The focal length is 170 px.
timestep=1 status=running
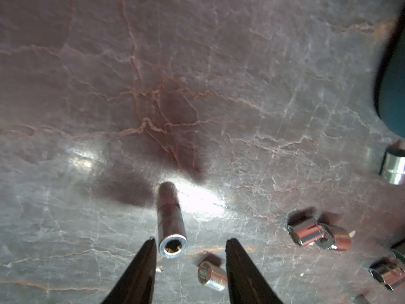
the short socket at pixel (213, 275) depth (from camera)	133mm
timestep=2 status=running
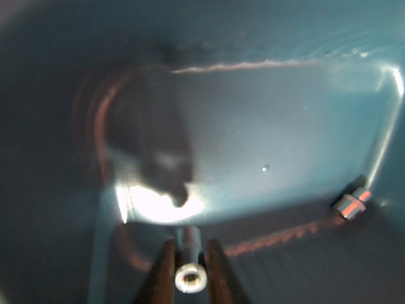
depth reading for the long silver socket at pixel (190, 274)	85mm
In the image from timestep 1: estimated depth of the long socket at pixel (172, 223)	100mm
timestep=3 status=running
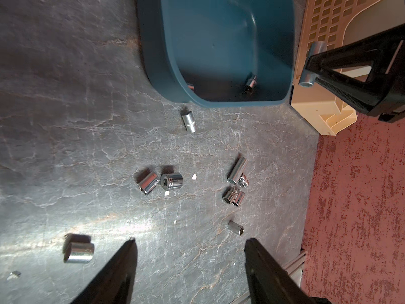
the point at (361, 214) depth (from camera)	626mm
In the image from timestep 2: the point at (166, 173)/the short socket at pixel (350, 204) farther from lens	the short socket at pixel (350, 204)
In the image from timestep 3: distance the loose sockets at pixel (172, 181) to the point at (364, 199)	733mm
